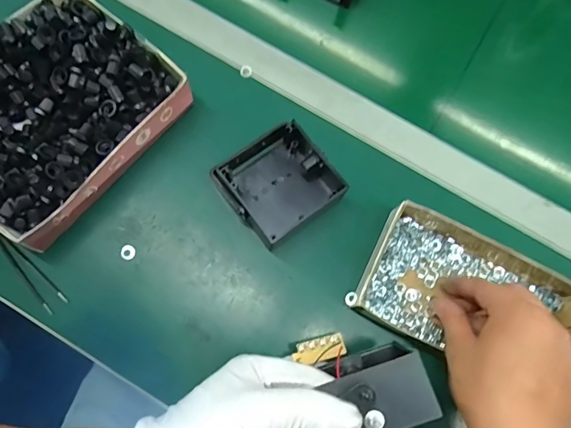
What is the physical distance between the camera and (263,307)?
37.7 centimetres

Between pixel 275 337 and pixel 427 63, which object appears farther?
pixel 427 63

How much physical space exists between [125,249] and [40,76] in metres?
0.171

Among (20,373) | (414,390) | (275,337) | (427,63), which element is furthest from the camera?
(20,373)

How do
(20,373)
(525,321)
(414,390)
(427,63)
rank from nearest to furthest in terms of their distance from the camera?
1. (414,390)
2. (525,321)
3. (427,63)
4. (20,373)

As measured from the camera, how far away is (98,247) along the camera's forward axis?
0.376 m

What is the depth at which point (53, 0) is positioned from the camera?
39.1 centimetres

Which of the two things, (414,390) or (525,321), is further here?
(525,321)

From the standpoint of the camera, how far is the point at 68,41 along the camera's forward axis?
14.59 inches

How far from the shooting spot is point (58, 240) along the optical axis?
0.375 meters

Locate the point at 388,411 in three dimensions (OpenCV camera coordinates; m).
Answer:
(0.062, 0.119, 0.259)

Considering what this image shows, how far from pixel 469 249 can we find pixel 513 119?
0.570 meters

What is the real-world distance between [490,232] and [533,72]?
0.443m

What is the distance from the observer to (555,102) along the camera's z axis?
761 mm

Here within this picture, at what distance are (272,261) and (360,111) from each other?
179 millimetres

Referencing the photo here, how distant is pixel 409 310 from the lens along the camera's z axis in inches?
15.05

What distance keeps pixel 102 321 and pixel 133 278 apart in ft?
0.139

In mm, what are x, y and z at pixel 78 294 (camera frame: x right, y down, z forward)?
(-177, 69, 366)

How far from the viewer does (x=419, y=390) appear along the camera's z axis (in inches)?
10.31

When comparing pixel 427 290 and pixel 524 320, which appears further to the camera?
pixel 427 290

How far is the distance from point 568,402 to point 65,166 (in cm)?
41.1

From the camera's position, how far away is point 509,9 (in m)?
0.664

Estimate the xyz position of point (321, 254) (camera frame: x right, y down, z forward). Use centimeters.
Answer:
(3.2, 3.7, 39.1)
